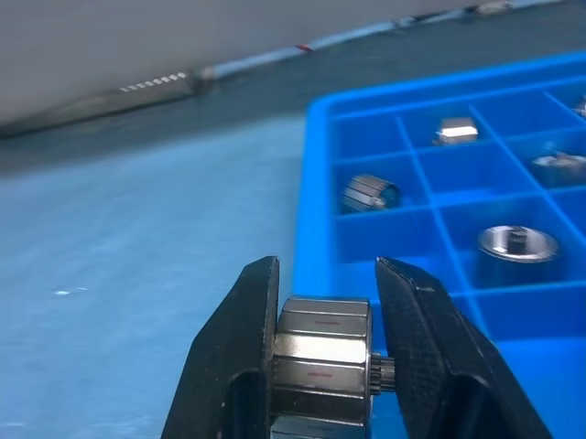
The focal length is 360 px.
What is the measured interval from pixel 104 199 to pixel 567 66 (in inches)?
14.65

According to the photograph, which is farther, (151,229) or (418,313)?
(151,229)

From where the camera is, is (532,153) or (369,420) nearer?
(369,420)

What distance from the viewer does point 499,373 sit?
60mm

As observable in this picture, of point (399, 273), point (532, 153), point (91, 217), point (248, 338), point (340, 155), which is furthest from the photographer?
point (91, 217)

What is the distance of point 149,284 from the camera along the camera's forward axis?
0.23 metres

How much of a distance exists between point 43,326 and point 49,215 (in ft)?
0.48

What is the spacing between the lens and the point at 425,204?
0.627 ft

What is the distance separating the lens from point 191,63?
530 mm

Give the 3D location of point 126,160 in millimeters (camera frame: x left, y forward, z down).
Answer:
(184, 390, -69)

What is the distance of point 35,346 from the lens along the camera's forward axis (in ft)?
0.69

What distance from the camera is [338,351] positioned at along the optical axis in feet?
0.26

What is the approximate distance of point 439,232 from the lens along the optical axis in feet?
0.55

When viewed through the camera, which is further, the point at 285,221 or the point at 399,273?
the point at 285,221

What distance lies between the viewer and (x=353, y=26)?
22.02 inches

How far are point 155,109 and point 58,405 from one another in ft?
1.39

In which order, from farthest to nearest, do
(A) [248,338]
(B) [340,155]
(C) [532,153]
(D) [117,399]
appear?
(B) [340,155] → (C) [532,153] → (D) [117,399] → (A) [248,338]

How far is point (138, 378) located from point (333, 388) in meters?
0.14

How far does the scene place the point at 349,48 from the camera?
1.773ft

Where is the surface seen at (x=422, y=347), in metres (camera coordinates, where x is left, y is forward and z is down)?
(-0.024, 0.069, 0.023)

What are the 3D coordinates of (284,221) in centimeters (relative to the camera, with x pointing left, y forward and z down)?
(0.8, 25.1, -0.1)

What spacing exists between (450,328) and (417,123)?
8.28 inches

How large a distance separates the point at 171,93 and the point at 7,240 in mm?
304
